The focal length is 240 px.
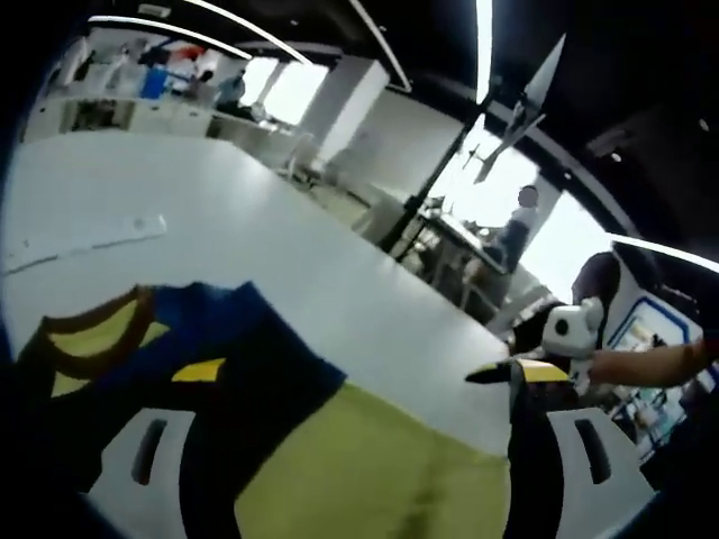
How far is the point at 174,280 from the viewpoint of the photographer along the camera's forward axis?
0.600ft

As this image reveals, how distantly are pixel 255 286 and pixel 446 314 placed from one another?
1.243 feet

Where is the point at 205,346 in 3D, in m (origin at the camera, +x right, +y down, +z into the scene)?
(-0.132, 0.066, 0.151)

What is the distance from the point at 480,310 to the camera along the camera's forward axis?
157.2cm

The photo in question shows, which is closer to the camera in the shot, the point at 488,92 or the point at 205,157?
the point at 205,157

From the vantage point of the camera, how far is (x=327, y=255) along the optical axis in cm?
41.4

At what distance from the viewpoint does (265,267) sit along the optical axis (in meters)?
0.29

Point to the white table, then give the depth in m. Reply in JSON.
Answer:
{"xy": [225, 225], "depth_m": 0.313}

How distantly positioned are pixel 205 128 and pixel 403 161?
3349 millimetres

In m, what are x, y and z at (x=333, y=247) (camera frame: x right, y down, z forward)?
(-0.068, -0.033, 0.452)

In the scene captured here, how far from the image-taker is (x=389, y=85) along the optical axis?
3.78 m

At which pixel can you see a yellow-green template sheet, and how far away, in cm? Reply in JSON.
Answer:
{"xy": [360, 460], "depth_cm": 14.1}

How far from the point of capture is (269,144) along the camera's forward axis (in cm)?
205.4

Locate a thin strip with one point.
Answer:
(101,241)

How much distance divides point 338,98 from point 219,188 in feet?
12.71

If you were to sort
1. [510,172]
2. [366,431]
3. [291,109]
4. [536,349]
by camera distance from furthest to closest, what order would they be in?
1. [291,109]
2. [510,172]
3. [536,349]
4. [366,431]

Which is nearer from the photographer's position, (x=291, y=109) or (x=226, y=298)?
(x=226, y=298)

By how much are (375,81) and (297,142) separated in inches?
98.81

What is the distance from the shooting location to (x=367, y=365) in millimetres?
244

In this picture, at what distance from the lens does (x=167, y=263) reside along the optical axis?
7.52 inches
